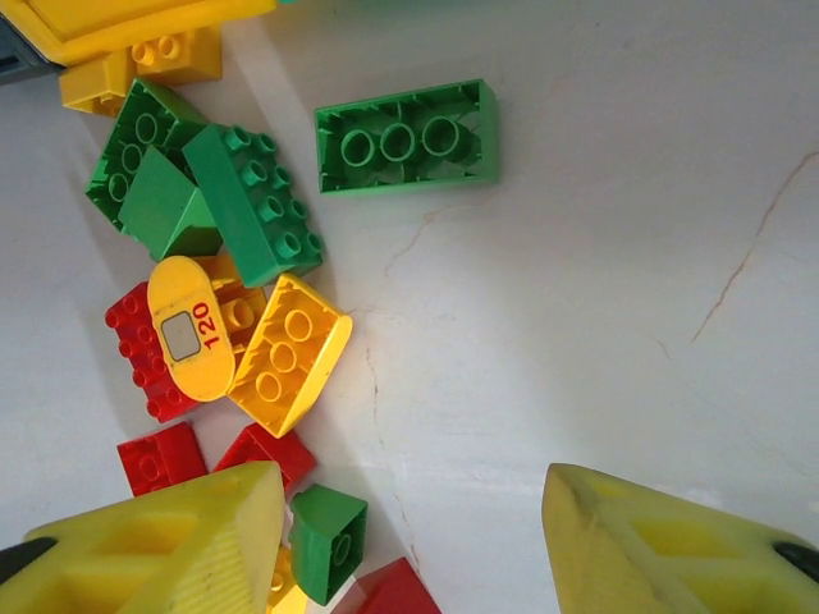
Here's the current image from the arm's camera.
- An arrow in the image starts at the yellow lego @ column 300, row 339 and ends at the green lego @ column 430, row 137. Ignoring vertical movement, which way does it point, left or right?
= right
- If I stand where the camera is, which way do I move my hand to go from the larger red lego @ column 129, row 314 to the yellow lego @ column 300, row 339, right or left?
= right
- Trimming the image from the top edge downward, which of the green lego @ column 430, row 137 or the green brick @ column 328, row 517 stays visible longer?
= the green brick
